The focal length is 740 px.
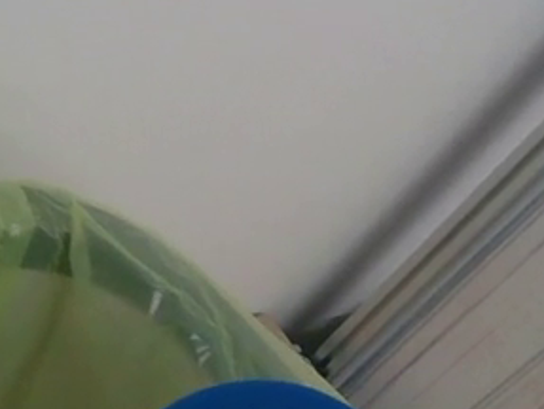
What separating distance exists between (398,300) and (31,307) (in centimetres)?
59.1

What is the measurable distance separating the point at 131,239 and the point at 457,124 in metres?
0.55

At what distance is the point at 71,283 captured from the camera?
0.22 m

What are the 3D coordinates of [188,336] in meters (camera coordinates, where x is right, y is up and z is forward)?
(-0.025, -0.040, 0.222)

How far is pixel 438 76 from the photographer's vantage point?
0.62 m

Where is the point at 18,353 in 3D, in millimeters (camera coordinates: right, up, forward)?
(-83, -48, 235)

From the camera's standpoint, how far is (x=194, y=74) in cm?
43.3

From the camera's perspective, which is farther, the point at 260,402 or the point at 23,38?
the point at 23,38

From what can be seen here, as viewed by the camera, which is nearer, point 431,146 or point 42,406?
point 42,406

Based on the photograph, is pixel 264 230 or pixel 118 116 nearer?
pixel 118 116

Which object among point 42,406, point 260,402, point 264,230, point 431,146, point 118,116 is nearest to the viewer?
point 260,402

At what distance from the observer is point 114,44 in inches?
14.85

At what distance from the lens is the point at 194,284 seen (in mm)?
229

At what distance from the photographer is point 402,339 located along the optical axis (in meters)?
0.78

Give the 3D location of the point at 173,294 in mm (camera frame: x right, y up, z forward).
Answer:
(-30, -27, 222)

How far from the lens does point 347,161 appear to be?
2.098 feet

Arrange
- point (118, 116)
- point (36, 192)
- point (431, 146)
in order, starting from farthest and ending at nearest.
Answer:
point (431, 146) → point (118, 116) → point (36, 192)

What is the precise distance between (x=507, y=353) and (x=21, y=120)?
526 mm

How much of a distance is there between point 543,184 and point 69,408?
555mm

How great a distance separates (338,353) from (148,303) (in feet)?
2.04

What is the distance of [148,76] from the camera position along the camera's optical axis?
409mm

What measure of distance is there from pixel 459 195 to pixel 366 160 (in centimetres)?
13.5

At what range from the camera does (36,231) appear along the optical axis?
0.692ft
